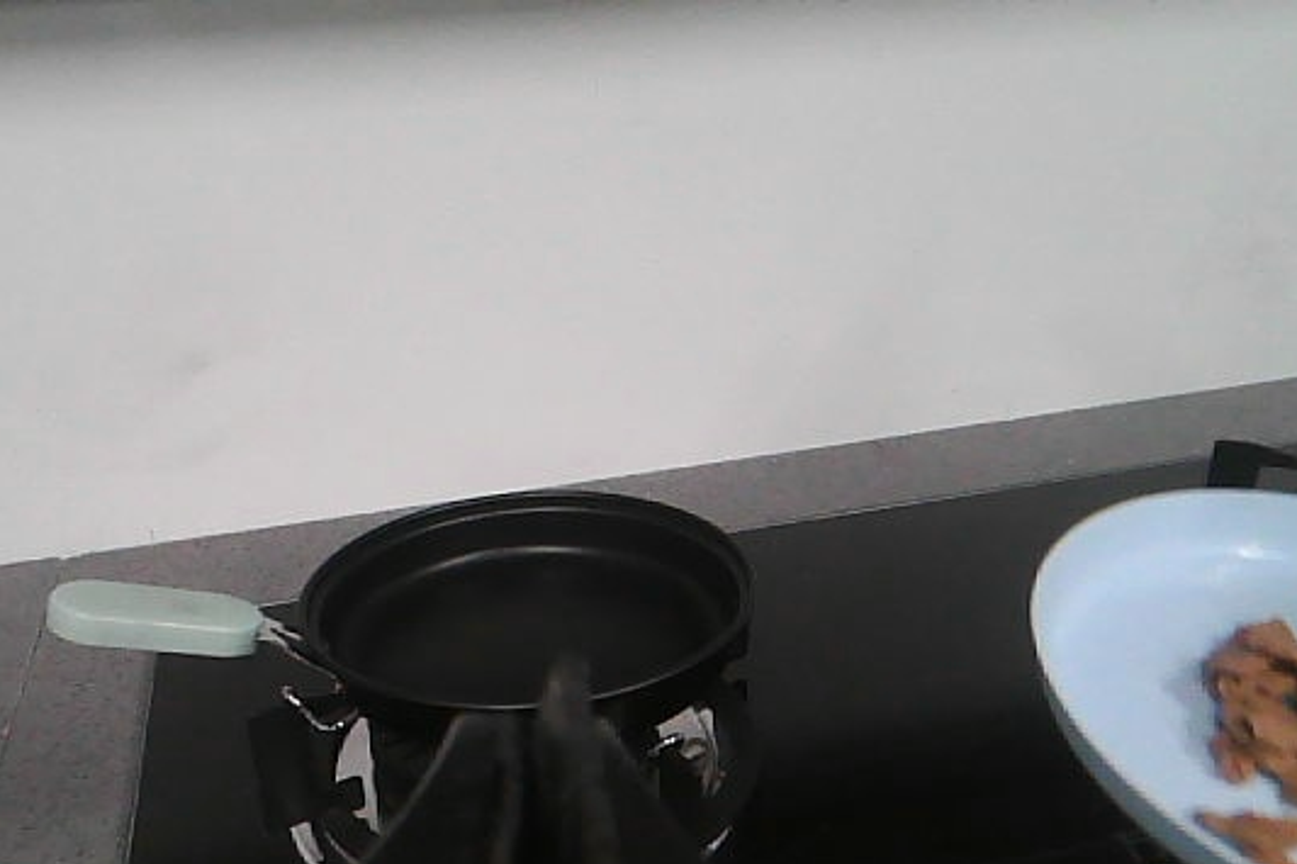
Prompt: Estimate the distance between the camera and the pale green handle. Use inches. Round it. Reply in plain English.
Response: Roughly 15 inches.

